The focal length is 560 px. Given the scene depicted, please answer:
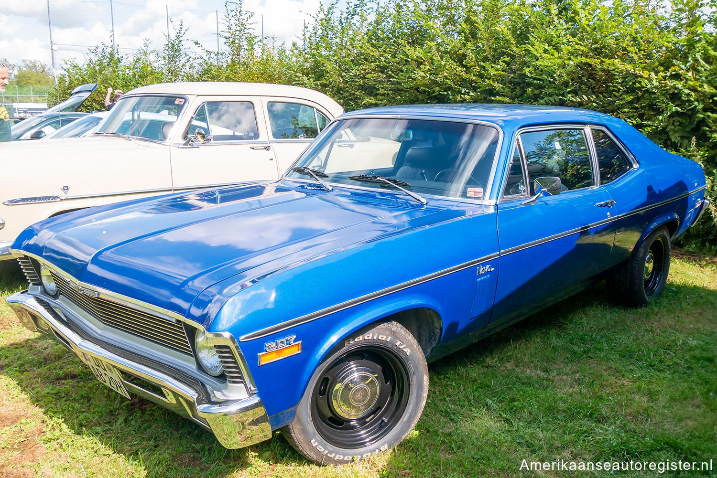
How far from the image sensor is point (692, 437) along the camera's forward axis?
2.85 m

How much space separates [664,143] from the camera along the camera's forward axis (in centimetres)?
609

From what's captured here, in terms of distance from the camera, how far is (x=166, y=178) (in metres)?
5.41

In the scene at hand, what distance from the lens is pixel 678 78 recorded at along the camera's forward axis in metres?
5.86

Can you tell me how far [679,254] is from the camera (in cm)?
628

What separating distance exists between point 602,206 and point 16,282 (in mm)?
5010

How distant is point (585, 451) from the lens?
110 inches

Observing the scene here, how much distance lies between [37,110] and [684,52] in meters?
19.6

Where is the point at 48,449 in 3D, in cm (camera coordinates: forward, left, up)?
(277, 153, -104)

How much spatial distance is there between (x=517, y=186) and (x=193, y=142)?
3.55 m

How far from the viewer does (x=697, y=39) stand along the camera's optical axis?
5.63 metres

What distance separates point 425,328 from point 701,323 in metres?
2.73

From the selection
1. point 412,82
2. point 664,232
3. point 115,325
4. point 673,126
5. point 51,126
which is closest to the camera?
point 115,325

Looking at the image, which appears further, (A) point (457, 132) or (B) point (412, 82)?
(B) point (412, 82)

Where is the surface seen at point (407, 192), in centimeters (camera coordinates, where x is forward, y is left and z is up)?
(330, -29, 28)

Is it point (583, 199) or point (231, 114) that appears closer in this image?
point (583, 199)

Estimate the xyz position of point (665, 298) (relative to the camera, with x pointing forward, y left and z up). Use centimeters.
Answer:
(482, -264, -51)

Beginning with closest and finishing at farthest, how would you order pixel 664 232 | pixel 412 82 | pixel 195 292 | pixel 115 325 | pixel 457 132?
pixel 195 292 → pixel 115 325 → pixel 457 132 → pixel 664 232 → pixel 412 82

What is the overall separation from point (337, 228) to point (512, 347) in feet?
5.86

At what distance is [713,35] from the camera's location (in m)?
5.52

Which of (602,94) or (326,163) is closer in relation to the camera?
(326,163)

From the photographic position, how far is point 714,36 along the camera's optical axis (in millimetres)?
5508

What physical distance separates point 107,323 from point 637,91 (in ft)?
18.8
